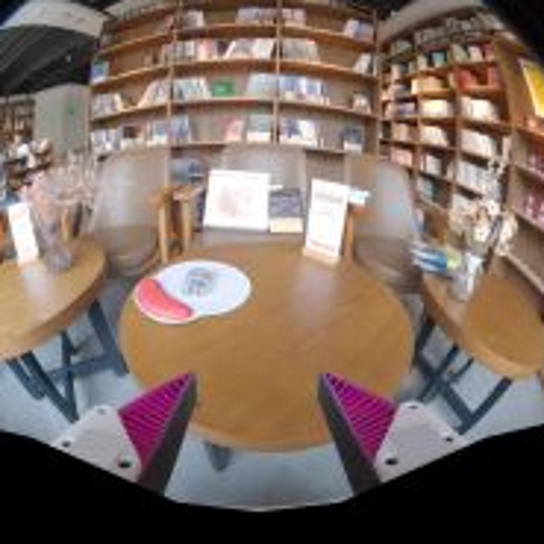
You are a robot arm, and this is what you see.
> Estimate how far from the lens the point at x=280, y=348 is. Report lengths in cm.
41.8 cm
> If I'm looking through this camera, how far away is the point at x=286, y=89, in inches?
66.8 in
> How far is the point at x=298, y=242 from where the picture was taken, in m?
1.102 m
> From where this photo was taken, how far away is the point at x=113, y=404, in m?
0.713 m
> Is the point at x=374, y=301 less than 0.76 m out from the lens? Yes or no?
yes
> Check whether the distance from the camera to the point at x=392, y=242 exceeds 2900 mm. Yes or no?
no
